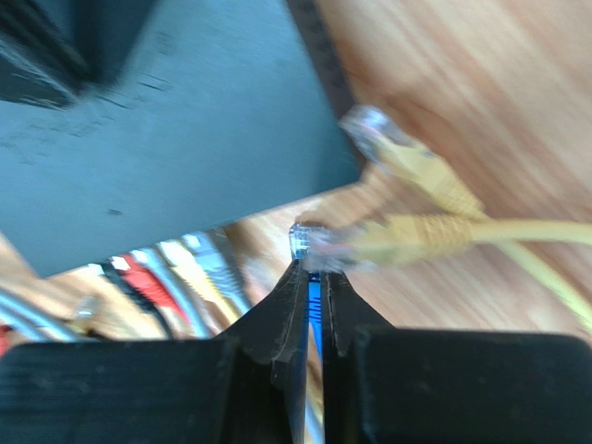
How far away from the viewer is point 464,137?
11.5cm

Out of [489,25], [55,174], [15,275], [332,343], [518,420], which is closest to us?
[518,420]

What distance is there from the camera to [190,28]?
10.0cm

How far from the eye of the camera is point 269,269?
0.555 feet

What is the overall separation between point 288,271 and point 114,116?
0.071 m

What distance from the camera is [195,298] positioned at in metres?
0.179

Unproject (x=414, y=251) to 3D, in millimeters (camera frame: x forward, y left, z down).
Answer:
(103, -31, 8)

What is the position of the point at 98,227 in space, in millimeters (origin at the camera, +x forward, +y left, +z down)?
(151, 74, 2)

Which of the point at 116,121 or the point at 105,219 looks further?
the point at 105,219

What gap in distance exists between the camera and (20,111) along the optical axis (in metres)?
0.134

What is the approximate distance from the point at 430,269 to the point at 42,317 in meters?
0.224

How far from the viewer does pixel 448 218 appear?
108mm

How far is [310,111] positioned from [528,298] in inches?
4.01

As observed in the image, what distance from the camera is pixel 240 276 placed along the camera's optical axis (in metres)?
0.162

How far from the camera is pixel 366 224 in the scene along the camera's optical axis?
104mm

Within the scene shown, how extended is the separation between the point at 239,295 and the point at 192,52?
9.5 centimetres

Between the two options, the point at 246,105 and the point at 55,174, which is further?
the point at 55,174
